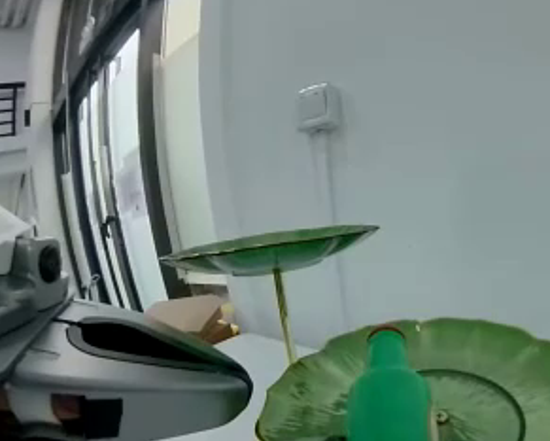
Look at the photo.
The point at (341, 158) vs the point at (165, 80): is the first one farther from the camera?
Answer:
No.
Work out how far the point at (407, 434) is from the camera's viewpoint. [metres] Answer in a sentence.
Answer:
The camera is separated from the point at (407, 434) by 0.074 metres.
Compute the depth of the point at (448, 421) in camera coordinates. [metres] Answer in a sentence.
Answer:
In this image, the depth of the point at (448, 421) is roughly 0.113 metres.
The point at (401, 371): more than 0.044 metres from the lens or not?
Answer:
Yes.
